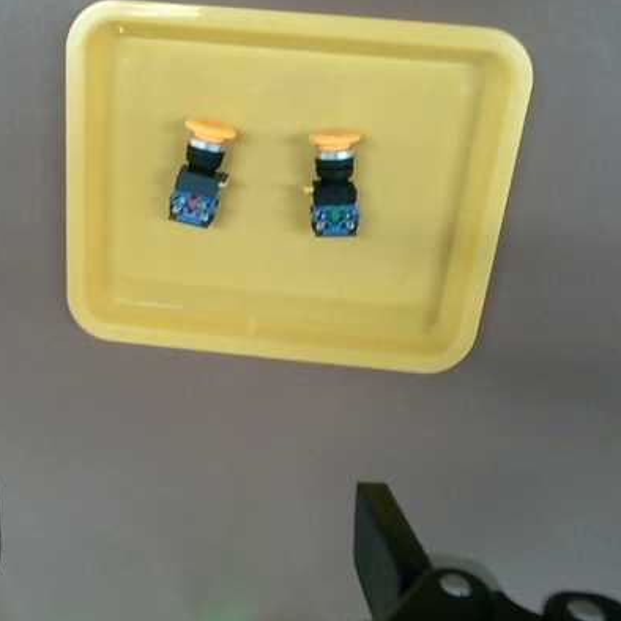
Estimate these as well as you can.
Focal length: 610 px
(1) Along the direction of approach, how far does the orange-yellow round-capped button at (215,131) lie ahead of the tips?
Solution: About 30.6 centimeters.
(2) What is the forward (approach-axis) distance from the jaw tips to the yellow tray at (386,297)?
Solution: About 35.0 centimeters.
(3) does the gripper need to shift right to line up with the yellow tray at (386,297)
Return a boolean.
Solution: True
